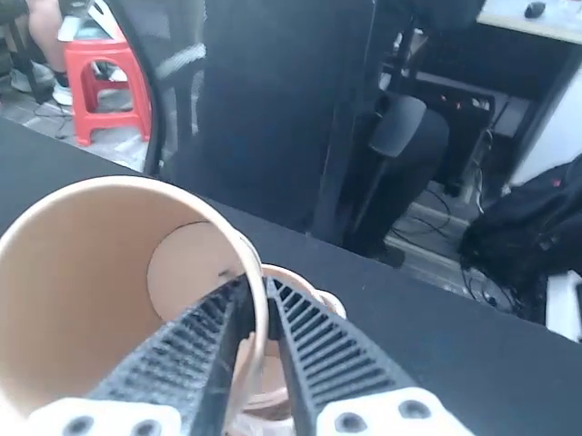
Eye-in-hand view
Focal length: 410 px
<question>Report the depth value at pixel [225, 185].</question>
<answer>Around 821 mm.</answer>
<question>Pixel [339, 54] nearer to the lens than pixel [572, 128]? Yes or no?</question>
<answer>Yes.</answer>
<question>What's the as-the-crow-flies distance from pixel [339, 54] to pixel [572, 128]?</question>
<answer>Around 957 mm.</answer>
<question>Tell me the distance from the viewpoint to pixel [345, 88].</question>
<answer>Around 581 mm.</answer>
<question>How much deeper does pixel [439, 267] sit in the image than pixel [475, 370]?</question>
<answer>Around 894 mm.</answer>
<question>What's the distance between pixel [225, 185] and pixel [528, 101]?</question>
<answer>Around 981 mm.</answer>
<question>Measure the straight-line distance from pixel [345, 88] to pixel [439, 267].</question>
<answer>Around 842 mm.</answer>
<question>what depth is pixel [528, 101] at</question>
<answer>Around 1236 mm.</answer>
